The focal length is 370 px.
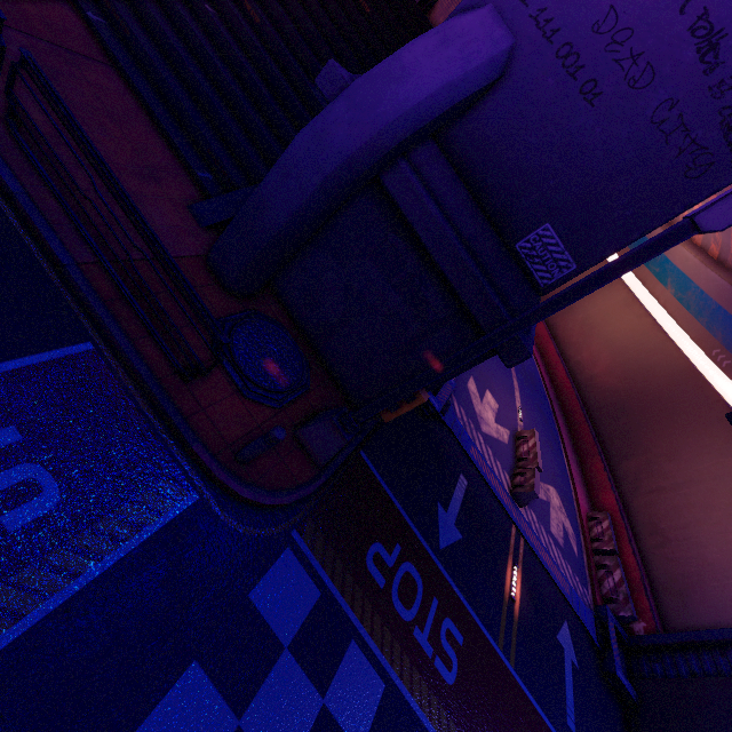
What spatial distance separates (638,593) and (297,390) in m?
16.6

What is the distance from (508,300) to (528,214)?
1.46 metres

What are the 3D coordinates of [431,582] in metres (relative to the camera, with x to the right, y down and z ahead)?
(1.41, 4.65, 7.85)

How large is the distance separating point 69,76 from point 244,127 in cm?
352

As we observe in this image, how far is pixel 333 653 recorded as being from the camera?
18.2 ft

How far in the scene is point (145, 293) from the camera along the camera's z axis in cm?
598

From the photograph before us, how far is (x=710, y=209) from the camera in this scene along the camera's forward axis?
3.73 metres

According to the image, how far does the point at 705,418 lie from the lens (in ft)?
63.5

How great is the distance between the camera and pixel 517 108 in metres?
5.84

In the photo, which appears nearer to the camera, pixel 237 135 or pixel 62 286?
pixel 62 286

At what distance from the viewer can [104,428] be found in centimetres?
478

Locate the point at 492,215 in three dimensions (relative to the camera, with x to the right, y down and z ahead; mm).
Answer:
(2230, -2653, 6457)

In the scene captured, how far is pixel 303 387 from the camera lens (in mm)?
7547

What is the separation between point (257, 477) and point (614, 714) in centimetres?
1336

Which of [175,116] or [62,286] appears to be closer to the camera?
[62,286]

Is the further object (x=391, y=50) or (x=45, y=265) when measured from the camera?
(x=391, y=50)

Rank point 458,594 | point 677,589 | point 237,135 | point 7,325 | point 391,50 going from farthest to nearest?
1. point 677,589
2. point 391,50
3. point 237,135
4. point 458,594
5. point 7,325

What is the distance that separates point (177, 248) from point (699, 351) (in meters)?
28.4

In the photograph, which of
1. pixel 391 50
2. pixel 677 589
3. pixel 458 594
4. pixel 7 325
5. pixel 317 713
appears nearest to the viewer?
pixel 7 325

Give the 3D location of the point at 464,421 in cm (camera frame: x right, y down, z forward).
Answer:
(356, 199, 1316)

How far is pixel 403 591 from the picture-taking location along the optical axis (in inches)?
281

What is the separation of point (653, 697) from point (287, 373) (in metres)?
15.0

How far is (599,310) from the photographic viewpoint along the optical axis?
95.3 ft
